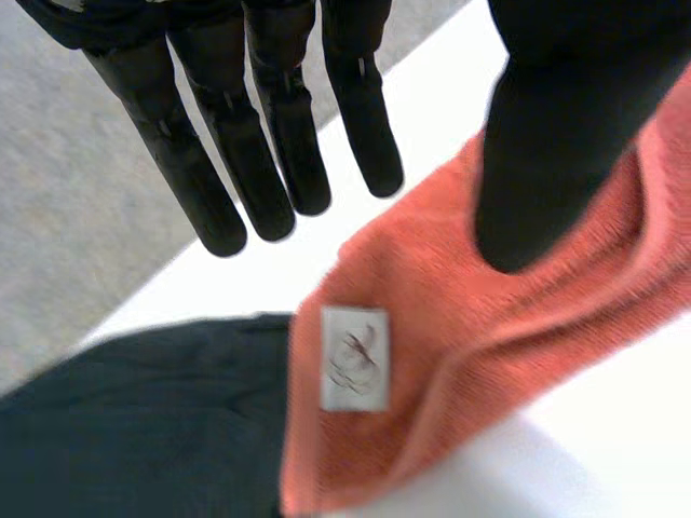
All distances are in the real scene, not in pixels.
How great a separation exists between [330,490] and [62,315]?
1.814ft

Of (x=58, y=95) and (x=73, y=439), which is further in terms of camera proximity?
(x=58, y=95)

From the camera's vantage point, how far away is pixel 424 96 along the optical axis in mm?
561

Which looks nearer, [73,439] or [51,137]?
[73,439]

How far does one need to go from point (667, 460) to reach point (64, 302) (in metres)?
0.672

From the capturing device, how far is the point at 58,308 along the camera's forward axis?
587 mm

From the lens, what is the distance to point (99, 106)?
55.8 centimetres

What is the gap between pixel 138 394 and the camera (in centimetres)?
25.9

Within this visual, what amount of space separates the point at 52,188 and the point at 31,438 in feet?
1.353

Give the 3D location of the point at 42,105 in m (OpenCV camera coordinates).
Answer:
(-0.381, -0.198, 0.527)

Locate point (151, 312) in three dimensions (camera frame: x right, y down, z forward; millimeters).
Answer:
(-247, 63, 536)

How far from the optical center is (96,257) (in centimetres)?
59.7

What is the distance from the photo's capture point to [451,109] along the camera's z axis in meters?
0.479

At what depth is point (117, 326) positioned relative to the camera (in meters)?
0.575

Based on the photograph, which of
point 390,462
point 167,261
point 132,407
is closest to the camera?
point 390,462

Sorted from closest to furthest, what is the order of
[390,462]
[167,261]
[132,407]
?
[390,462] → [132,407] → [167,261]

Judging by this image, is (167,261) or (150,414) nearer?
(150,414)

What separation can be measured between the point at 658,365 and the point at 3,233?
67.8 centimetres

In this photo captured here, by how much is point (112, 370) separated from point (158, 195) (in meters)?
0.413

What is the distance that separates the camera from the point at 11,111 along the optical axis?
51.2cm

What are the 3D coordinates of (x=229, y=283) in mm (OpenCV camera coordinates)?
(-130, 23, 471)

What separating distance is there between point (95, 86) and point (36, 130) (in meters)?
0.091

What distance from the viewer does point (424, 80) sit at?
60.9 centimetres
